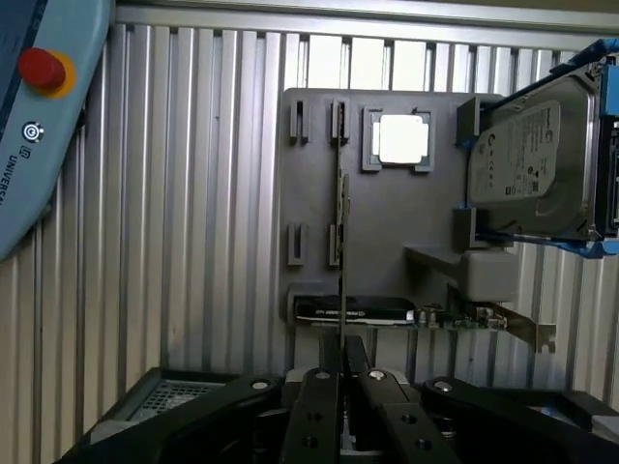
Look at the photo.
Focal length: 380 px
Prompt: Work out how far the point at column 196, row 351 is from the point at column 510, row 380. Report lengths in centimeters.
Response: 30.7

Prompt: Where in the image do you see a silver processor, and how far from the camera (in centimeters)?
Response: column 401, row 138, 33.8 cm

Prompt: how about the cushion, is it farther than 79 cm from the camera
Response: Not in this picture

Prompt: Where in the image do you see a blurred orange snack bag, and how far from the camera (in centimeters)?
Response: Not visible

